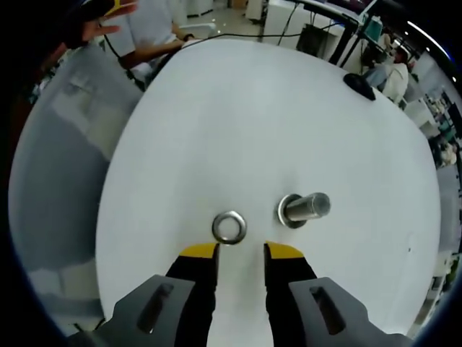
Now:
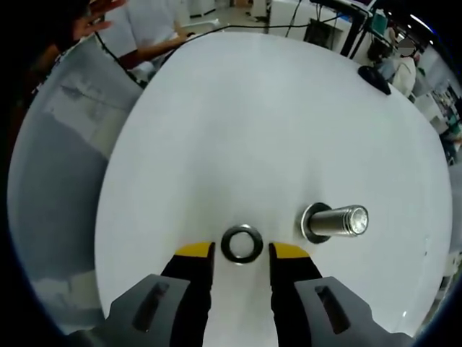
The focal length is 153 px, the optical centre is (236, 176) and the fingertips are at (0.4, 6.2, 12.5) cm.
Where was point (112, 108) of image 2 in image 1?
[112, 108]
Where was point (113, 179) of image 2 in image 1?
[115, 179]
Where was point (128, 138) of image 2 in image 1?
[129, 138]
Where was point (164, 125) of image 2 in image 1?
[163, 127]
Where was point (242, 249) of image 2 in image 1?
[228, 232]
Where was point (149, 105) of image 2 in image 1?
[150, 108]
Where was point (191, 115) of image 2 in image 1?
[188, 118]
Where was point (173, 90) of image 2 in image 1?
[172, 94]
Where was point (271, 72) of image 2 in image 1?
[262, 80]
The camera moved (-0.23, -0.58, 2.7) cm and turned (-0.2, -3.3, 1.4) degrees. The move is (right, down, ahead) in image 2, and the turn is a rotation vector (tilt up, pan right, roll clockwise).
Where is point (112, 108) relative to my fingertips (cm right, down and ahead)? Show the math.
Match in image 1: (112, 108)
Lens distortion: too large to triangulate
Estimated depth ≈ 16.0 cm
Right of the camera ≈ -19.0 cm
Down from the camera ≈ -10.4 cm
From the fingertips = (right, down, depth) − fingertips = (-19.0, -10.4, 16.0) − (0.4, 6.2, 12.5) = (-19.4, -16.6, 3.5) cm
Between the fingers? no
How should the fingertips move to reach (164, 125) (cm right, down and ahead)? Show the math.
Match in image 1: (163, 127)
Lens distortion: too large to triangulate
Estimated depth ≈ 16.0 cm
Right of the camera ≈ -8.5 cm
Down from the camera ≈ -6.1 cm
From the fingertips = (right, down, depth) − fingertips = (-8.5, -6.1, 16.0) − (0.4, 6.2, 12.5) = (-8.9, -12.3, 3.5) cm
Between the fingers? no
